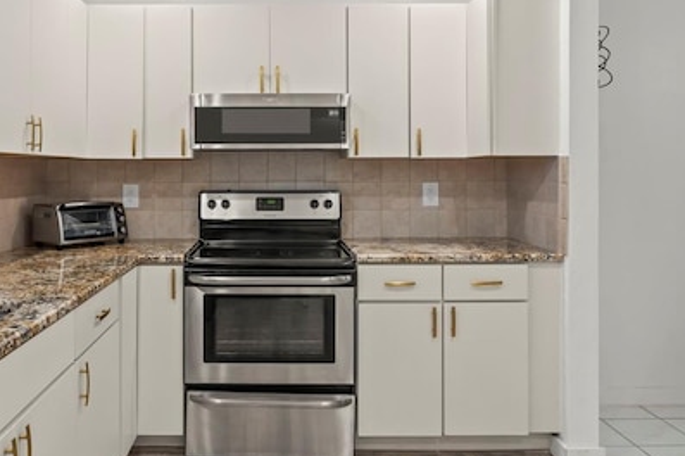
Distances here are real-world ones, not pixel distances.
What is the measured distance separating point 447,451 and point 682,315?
65.0 inches

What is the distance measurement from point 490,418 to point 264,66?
6.35ft

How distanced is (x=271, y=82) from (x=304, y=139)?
330 millimetres

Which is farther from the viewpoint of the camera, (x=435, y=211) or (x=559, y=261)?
(x=435, y=211)

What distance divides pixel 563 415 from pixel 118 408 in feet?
6.20

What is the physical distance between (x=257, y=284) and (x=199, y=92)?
997 millimetres

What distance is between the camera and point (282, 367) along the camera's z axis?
2.64 metres

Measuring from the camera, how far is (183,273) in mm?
2627

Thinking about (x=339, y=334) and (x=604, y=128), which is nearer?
(x=339, y=334)

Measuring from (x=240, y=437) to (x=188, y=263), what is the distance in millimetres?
791

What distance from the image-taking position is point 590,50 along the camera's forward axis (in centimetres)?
265

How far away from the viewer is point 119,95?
2.84 meters

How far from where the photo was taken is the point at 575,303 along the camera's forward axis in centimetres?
272

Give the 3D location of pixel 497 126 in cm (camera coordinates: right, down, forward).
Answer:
(69, -46, 273)

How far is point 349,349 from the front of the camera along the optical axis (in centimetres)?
267

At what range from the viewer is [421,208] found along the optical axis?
330 centimetres

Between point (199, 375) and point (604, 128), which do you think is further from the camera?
point (604, 128)

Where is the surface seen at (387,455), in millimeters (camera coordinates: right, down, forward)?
(192, 1013, 2796)

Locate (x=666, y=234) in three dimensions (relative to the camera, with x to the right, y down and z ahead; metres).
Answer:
(1.77, 0.02, 3.47)

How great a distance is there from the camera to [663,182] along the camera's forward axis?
3.43m

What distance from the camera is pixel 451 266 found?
107 inches
